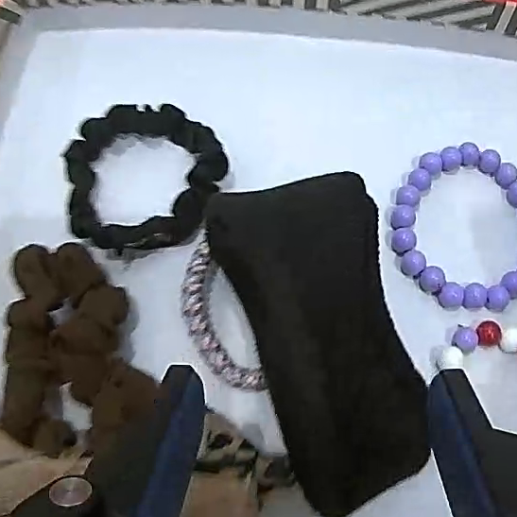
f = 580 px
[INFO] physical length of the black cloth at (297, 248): 100 millimetres
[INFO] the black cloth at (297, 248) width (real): 42 millimetres
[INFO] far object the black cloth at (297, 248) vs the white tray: the white tray
